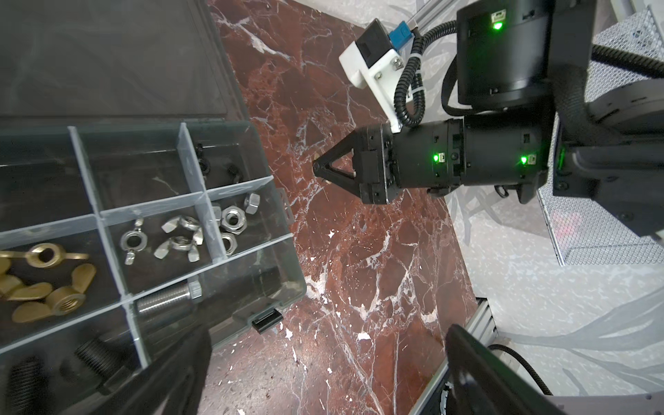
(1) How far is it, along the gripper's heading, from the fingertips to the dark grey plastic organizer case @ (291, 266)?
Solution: 6.2 inches
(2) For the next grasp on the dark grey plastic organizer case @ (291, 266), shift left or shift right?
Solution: left
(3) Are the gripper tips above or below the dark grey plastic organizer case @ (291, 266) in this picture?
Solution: below
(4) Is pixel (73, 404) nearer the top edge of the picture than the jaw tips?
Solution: no
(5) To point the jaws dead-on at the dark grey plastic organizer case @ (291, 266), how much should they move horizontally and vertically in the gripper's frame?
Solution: left 1.7 inches, down 3.8 inches
